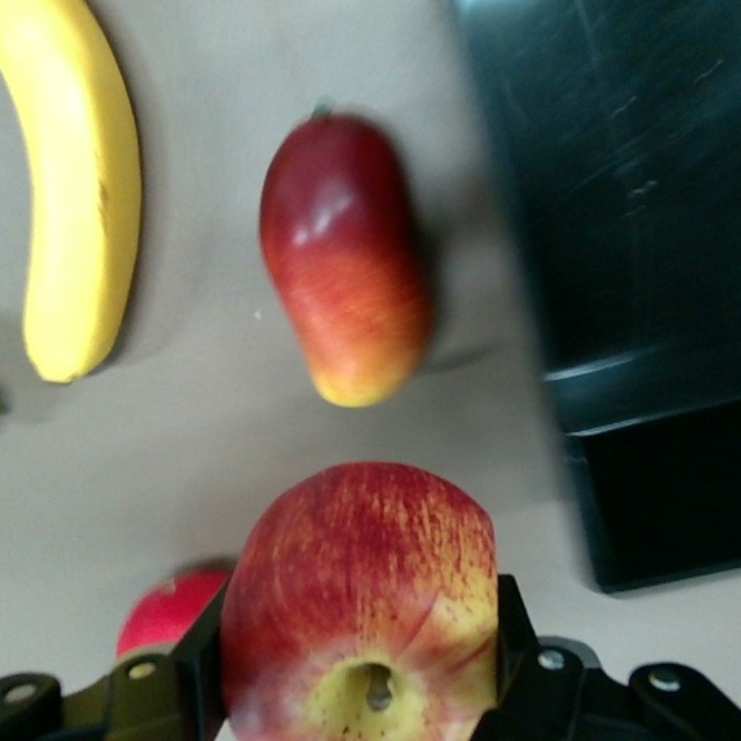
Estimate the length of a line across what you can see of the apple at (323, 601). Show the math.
Real size ≈ 6.0 cm
Opposite edges: (224, 601), (496, 601)
Apparent size = 496 − 224 = 272 px
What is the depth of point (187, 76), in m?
0.246
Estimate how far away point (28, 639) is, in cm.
38.8
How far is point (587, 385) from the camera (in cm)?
29.6
